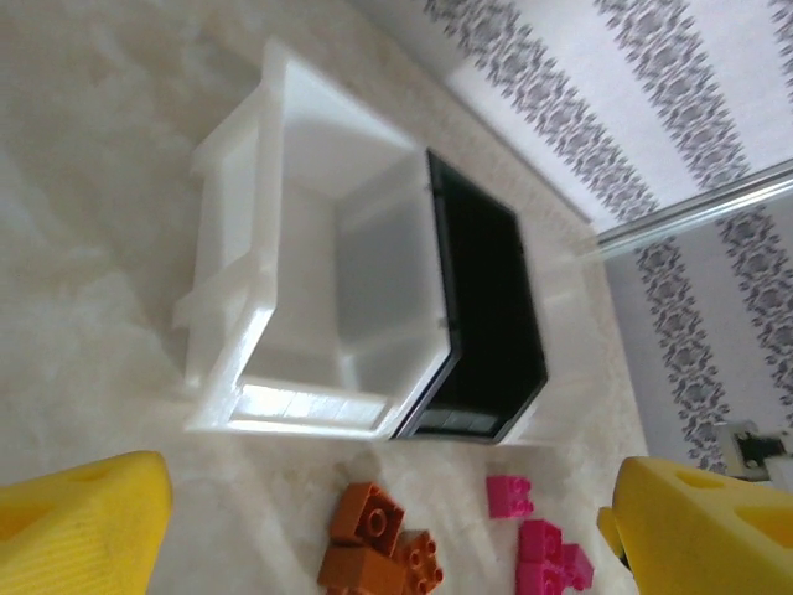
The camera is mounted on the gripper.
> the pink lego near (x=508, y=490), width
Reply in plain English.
Around 3.3 cm across.
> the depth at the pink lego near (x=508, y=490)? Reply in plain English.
About 37.8 cm.
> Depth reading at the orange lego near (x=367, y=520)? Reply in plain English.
Somewhere near 26.2 cm.
